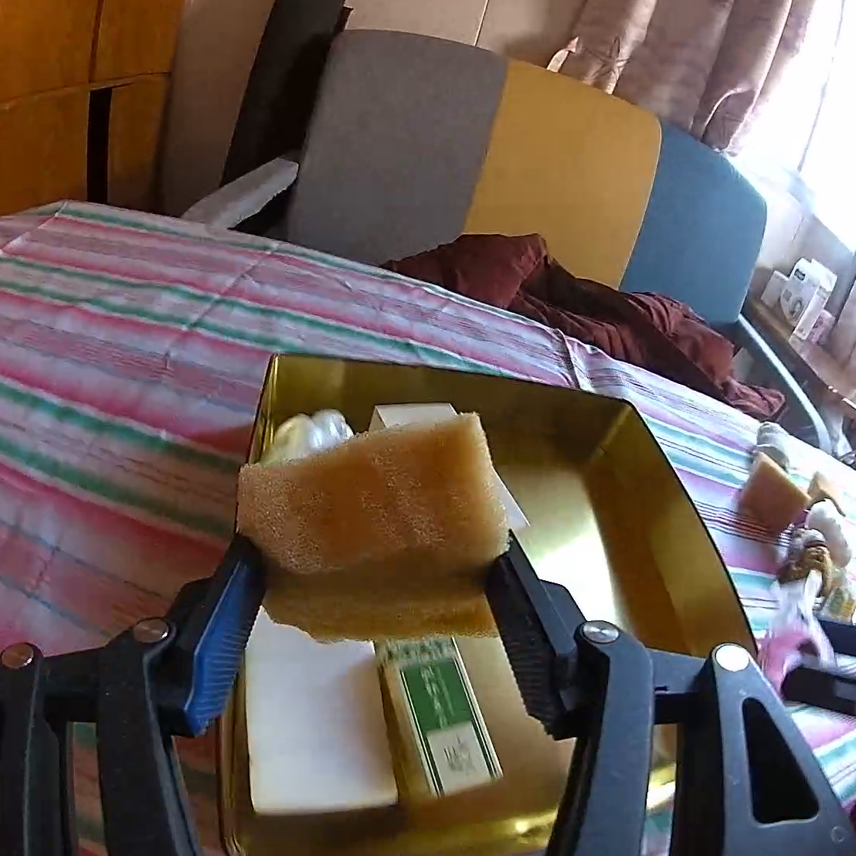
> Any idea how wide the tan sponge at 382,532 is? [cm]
5.4 cm.
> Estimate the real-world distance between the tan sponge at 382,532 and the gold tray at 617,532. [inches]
10.7 in.
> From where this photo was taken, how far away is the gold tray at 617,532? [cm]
30.0 cm.
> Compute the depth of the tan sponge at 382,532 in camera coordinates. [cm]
10.0 cm.
